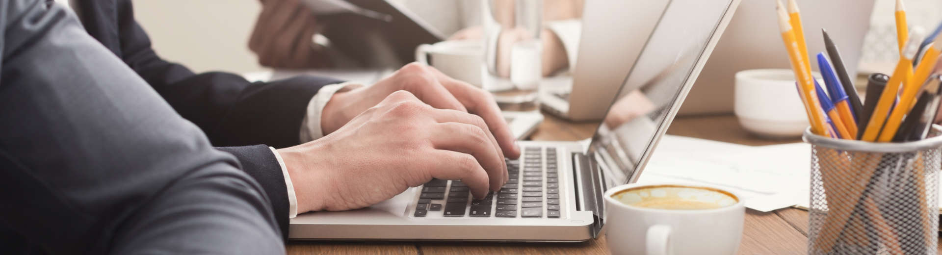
Question: Report the depth difference of the suit sleeve seen at (266, 178) with respect to the yellow pencil seen at (892, 91).
Answer: 101 millimetres

Question: What's nearer the camera in this picture, the laptop keyboard or point (134, 187)?
Answer: Point (134, 187)

Question: how far apart the black pen seen at (843, 77) and the suit sleeve seen at (266, 178)
Answer: 412 millimetres

Question: Calculate the distance from the laptop keyboard seen at (509, 196) to the white coffee cup seen at (770, 103).
Answer: 409 millimetres

Question: Depth estimate for the black pen seen at (843, 77), please.
Answer: 652 millimetres

Question: I'd like the distance from the camera to the document on desk seen at (735, 169).
Answer: 908 millimetres

